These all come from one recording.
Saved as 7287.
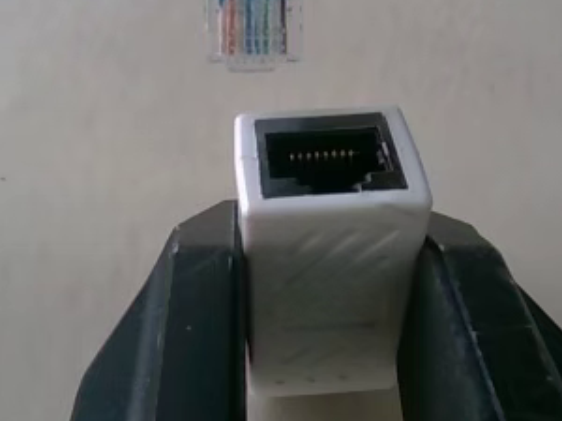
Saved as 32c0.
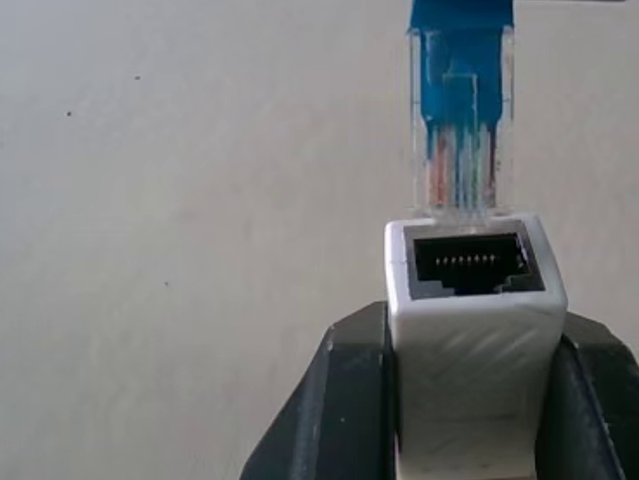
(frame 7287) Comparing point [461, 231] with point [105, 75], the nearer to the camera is point [461, 231].
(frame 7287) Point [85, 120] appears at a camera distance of 13 centimetres.
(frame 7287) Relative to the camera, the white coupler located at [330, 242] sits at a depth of 8 centimetres.
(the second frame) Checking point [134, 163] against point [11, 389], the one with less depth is point [11, 389].
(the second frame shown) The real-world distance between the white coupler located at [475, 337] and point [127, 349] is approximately 7 centimetres.
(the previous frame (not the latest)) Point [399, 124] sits 9 centimetres from the camera.
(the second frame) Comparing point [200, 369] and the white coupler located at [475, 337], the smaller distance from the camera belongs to the white coupler located at [475, 337].
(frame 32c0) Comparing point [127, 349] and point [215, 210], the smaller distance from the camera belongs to point [127, 349].
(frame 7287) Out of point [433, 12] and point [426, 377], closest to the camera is point [426, 377].
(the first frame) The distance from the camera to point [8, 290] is 11 centimetres.
